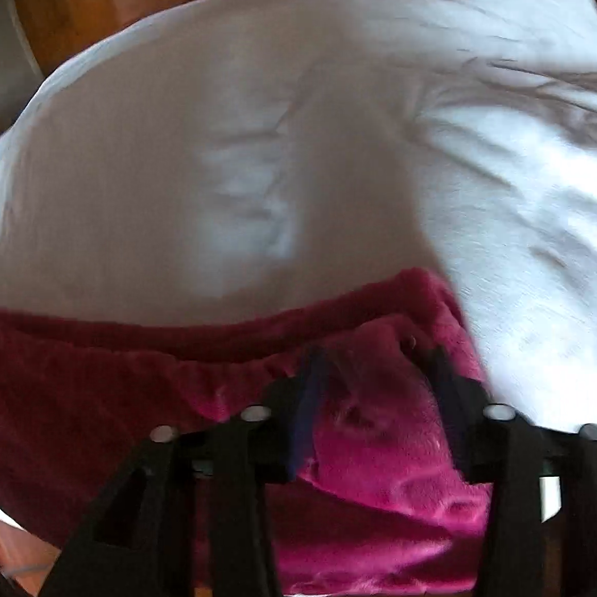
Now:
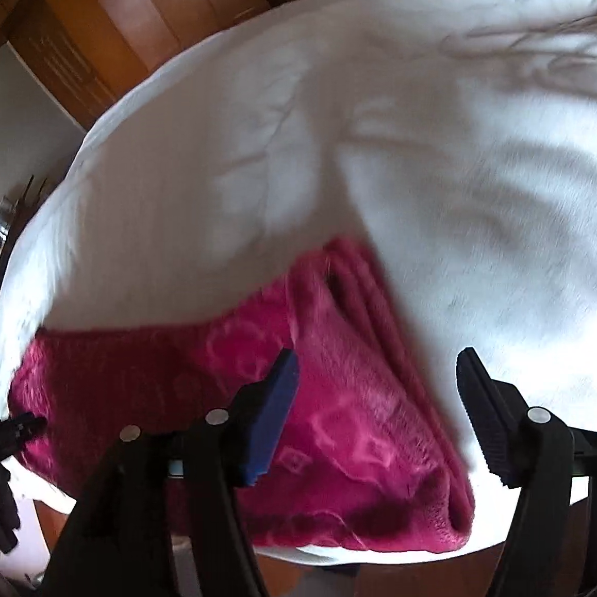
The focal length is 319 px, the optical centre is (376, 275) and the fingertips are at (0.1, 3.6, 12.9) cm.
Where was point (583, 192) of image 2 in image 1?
out of view
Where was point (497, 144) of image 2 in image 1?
[558, 188]
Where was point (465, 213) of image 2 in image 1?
[536, 253]
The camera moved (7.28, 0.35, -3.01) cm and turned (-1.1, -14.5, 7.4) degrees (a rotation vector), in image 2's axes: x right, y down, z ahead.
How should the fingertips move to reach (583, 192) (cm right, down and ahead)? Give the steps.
In image 1: out of view, so can't triangulate
Depth by eye: about 14.0 cm
Right of the camera: about 11.1 cm
Down from the camera: about -4.4 cm
Offset = (right, down, depth) - fingertips = (11.1, -4.4, 14.0) - (0.1, 3.6, 12.9) = (11.0, -8.0, 1.1) cm
Would the fingertips close on that exact spot? no
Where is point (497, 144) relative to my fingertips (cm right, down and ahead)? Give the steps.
In image 1: (558, 188)
Lens distortion: too large to triangulate
Depth by eye: about 16.5 cm
Right of the camera: about 7.1 cm
Down from the camera: about -7.6 cm
Offset = (right, down, depth) - fingertips = (7.1, -7.6, 16.5) - (0.1, 3.6, 12.9) = (7.0, -11.2, 3.6) cm
Would the fingertips close on that exact spot? no
